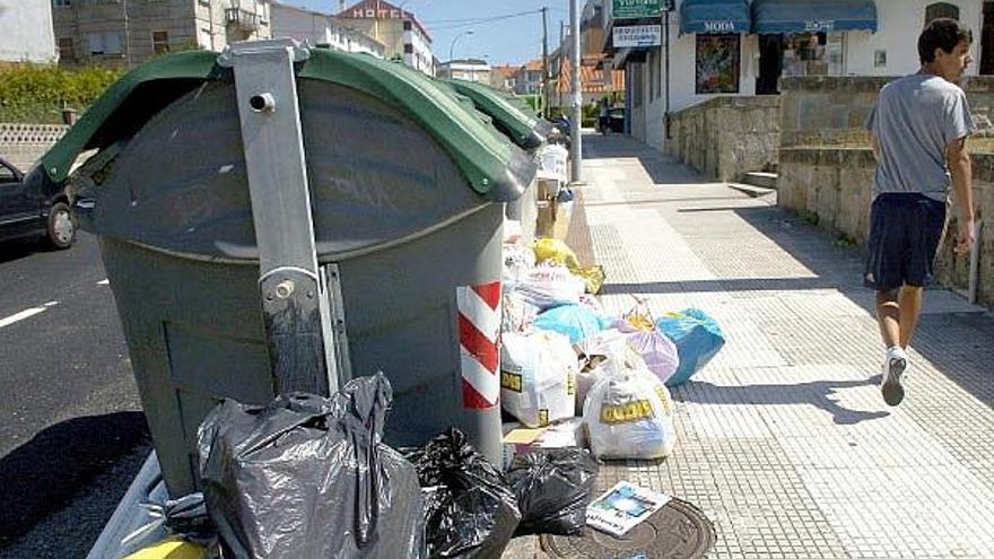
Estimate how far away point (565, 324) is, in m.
4.520
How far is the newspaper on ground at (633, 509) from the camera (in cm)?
318.4
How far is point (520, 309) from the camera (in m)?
4.219
